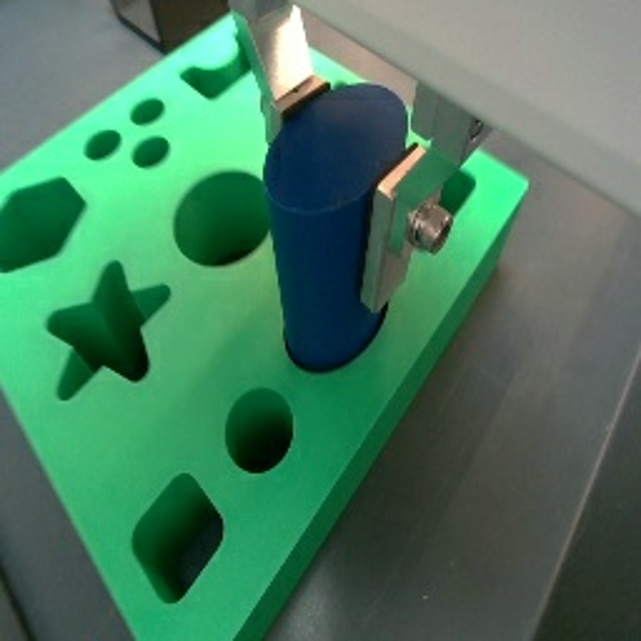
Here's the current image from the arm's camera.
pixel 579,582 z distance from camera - 15.9 centimeters
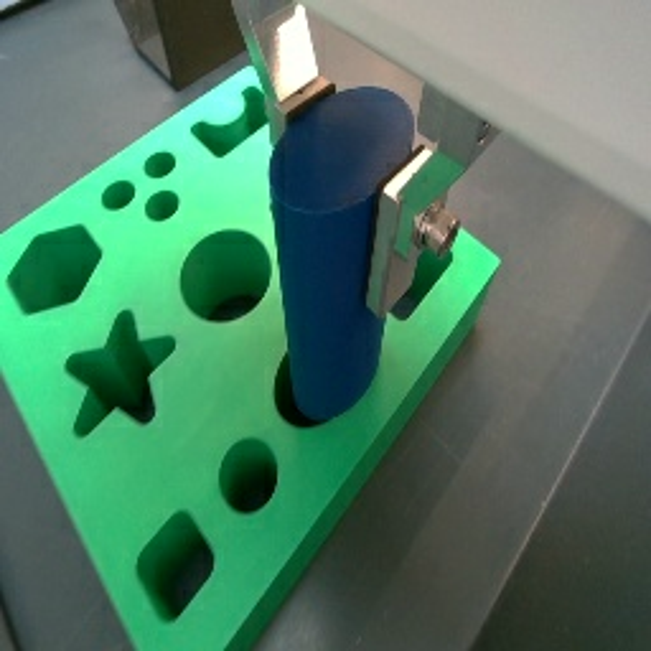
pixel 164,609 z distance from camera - 17.4 centimeters
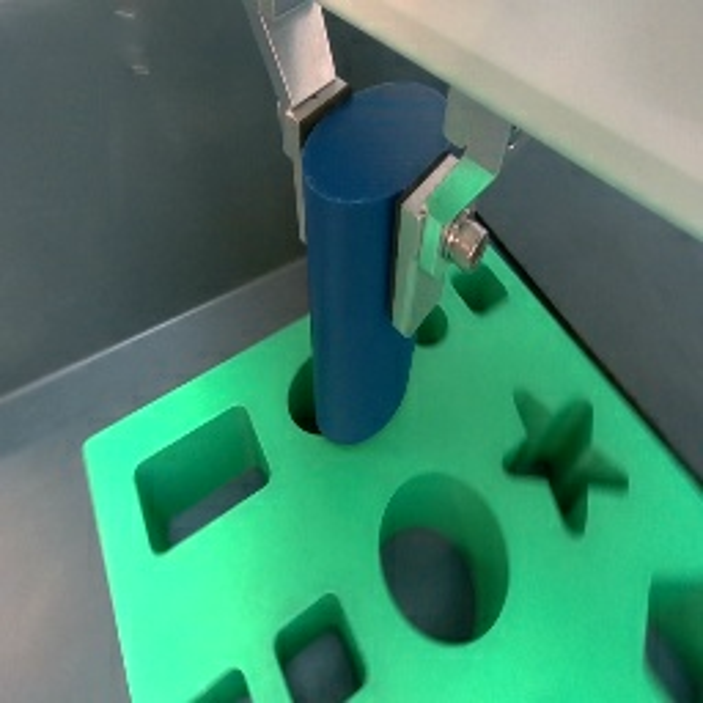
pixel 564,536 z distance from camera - 17.9 centimeters
